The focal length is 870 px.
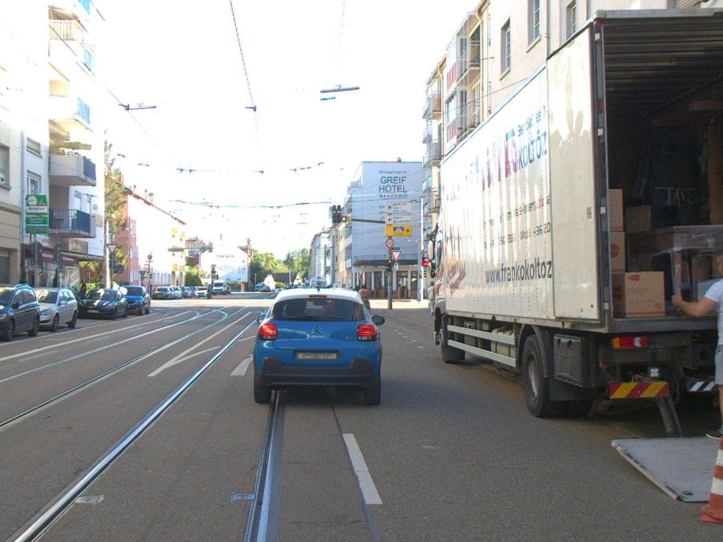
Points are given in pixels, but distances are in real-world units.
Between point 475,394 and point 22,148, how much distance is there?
32196 millimetres

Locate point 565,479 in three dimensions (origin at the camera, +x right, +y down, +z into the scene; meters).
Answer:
(1.72, 1.68, 7.40)

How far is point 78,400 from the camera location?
38.5 feet

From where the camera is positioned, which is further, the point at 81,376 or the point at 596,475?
the point at 81,376

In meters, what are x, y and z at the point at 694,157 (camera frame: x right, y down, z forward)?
(4.41, -1.43, 11.74)

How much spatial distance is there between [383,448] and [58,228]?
1655 inches

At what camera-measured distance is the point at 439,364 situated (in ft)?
59.1

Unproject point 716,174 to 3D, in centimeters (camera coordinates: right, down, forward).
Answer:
(430, -111, 1074)

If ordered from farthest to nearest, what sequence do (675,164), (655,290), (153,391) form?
1. (153,391)
2. (675,164)
3. (655,290)

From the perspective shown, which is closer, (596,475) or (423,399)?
(596,475)

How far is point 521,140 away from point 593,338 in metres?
3.22

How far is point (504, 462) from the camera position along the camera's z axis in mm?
8046

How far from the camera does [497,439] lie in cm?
917

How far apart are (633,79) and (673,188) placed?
55.8 inches

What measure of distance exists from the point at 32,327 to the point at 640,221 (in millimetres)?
22068

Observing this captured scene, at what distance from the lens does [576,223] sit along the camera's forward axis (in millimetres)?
8859

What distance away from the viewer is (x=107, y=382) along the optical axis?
14019 mm

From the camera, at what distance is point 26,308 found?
27.3 m

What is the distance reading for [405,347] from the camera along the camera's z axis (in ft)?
75.2

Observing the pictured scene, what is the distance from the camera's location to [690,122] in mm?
10674

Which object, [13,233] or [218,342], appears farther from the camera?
[13,233]

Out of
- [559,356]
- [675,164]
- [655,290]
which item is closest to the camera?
[559,356]

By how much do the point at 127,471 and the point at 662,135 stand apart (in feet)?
26.8
